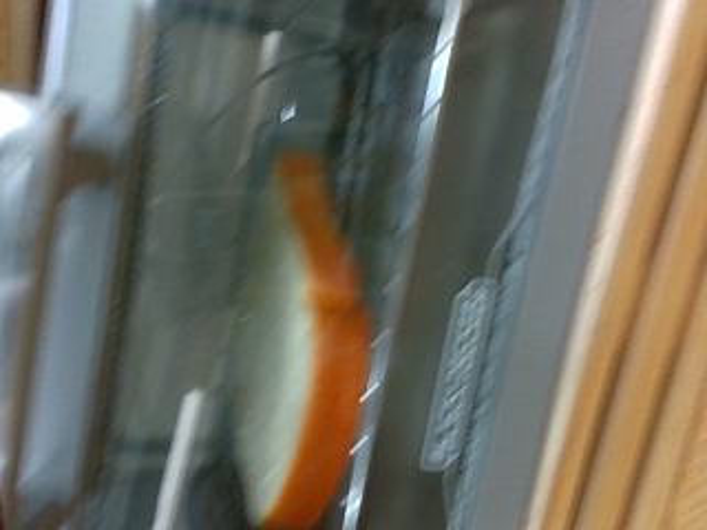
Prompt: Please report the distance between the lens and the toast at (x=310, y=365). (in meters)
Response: 0.224 m

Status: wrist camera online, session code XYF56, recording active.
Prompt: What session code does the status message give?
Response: The session code is XYF56.

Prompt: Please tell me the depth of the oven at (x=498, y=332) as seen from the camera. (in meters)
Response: 0.244 m

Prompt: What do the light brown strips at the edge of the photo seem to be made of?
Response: They seem to be made of wood.

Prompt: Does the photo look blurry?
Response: Yes, the photo looks blurry.

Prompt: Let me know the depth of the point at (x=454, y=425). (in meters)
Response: 0.246 m

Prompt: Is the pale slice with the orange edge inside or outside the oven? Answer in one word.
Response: Inside

